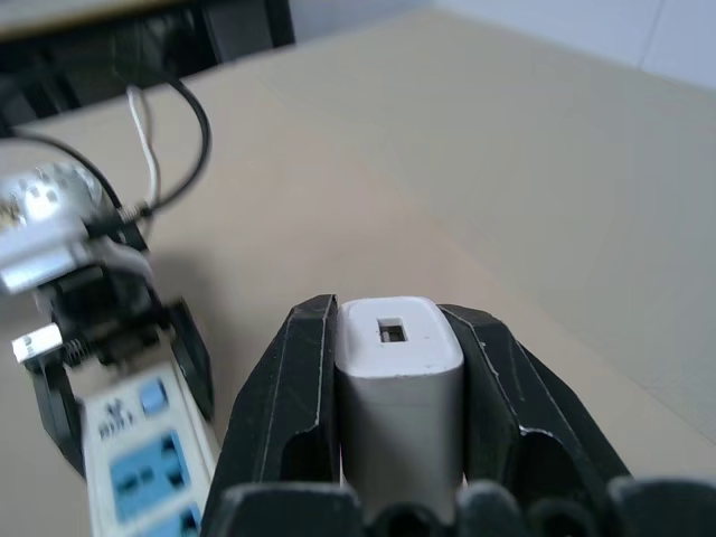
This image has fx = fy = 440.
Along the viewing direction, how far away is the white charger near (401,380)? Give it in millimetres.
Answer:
It's 69 millimetres away.
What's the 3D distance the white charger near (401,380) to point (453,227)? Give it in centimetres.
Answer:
The distance is about 30.5 centimetres.
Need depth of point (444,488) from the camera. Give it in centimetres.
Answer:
Close to 7.6 centimetres.
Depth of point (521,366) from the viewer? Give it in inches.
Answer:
2.7 inches, roughly.
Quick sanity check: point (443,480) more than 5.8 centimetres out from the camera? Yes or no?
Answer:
Yes
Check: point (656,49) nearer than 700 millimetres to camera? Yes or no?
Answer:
Yes
